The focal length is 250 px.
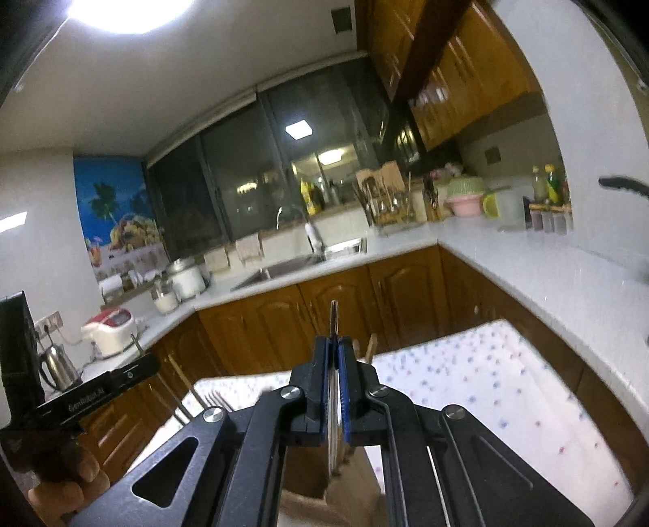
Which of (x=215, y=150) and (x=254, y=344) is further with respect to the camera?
(x=215, y=150)

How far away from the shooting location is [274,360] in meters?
1.410

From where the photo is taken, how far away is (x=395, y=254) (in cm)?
112.9

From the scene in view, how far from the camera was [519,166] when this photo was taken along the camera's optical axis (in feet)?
2.900

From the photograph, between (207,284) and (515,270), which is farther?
(207,284)

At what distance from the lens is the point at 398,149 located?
1605 millimetres

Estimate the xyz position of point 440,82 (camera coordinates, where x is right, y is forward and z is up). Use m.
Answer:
(0.528, 0.828, 0.935)

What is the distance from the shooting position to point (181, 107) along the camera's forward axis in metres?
1.363

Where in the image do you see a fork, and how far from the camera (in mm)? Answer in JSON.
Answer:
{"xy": [215, 399], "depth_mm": 488}

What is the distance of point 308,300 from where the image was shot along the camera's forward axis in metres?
1.257

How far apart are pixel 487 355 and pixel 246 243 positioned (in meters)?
1.712

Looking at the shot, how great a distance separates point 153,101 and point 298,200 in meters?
1.422

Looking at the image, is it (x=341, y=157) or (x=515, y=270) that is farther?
(x=341, y=157)

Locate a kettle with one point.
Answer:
[59, 367]

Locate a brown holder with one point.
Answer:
(316,483)

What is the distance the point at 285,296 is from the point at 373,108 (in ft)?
4.921

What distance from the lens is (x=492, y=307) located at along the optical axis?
0.614 metres

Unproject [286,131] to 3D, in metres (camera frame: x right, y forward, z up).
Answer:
(-0.339, 1.676, 1.141)

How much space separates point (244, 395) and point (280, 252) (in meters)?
1.363

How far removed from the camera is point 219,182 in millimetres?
1859
